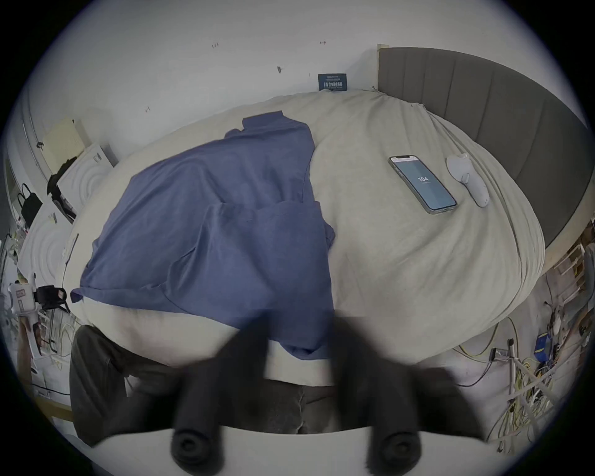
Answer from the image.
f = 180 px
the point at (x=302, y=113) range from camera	48.1 cm
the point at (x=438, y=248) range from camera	17.7 cm
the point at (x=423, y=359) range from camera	11.8 cm
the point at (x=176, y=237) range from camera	24.2 cm
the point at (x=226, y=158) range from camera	34.0 cm
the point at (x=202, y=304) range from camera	16.0 cm
